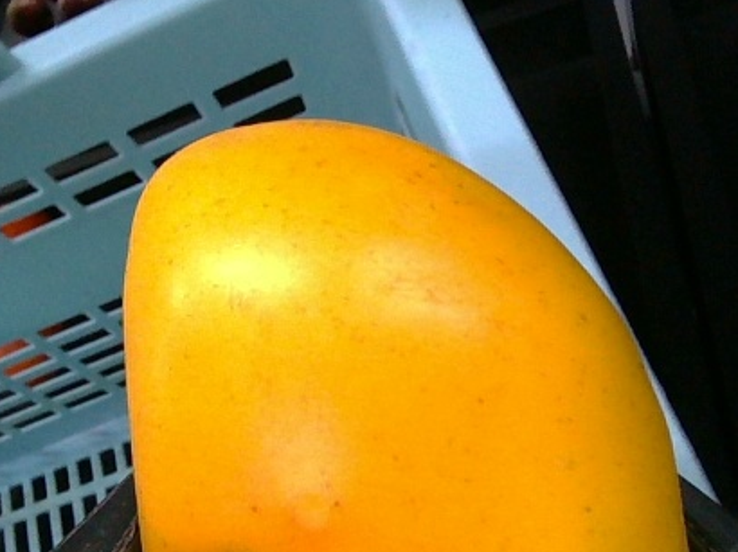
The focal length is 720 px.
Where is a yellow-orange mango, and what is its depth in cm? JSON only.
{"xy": [386, 450], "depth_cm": 6.3}
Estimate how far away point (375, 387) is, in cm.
6.4
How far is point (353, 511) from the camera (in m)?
0.061
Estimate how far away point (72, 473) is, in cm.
35.7
